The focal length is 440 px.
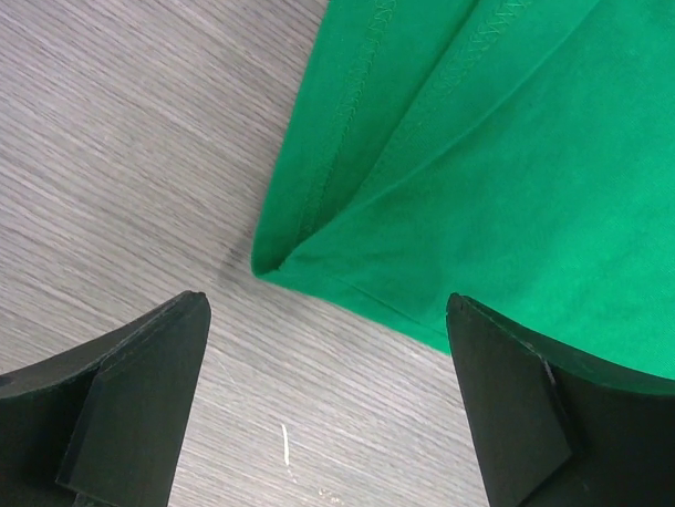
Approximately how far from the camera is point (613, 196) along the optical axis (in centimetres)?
15.0

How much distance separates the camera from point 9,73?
0.14 metres

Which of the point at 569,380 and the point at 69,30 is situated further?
the point at 69,30

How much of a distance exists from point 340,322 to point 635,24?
0.452ft

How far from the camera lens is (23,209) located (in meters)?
0.15

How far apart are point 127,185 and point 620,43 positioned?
165 mm

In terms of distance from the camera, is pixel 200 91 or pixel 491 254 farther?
pixel 491 254

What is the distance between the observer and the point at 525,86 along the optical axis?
0.446ft

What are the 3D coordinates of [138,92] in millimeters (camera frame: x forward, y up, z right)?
(138, 52, -64)

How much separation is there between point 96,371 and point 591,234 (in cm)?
15.9

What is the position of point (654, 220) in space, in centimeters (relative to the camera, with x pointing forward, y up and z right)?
(15.4, 1.2, 11.4)

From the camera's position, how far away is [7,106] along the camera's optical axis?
0.456ft

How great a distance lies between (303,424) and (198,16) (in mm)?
162

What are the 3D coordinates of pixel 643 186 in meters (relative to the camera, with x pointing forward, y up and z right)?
(0.149, 0.023, 0.106)

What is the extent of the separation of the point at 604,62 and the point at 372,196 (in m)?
0.08

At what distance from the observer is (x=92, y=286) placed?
6.45 inches

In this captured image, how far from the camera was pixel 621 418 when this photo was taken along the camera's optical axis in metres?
0.06

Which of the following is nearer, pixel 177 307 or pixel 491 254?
pixel 177 307

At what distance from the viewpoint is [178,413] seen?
12.2 centimetres

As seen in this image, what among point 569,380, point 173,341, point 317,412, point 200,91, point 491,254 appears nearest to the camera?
point 569,380

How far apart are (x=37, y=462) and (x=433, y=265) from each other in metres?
0.13

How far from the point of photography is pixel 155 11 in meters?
0.13

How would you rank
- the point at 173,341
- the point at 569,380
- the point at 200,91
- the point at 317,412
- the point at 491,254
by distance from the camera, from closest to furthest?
the point at 569,380 → the point at 173,341 → the point at 200,91 → the point at 491,254 → the point at 317,412
